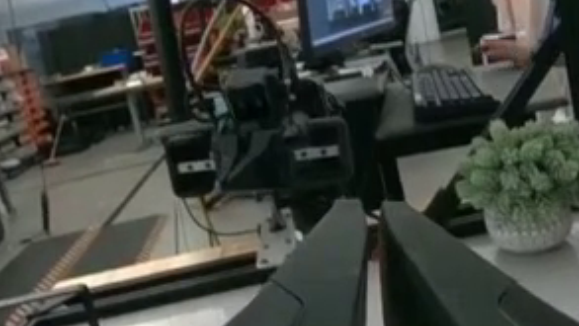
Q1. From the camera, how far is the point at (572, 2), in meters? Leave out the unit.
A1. 0.69

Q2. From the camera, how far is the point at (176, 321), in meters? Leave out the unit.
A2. 0.63

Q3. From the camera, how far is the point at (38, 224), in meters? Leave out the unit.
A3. 3.70

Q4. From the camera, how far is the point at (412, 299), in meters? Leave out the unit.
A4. 0.08

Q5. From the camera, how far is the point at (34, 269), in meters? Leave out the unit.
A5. 3.08

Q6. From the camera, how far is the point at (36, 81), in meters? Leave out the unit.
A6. 4.54

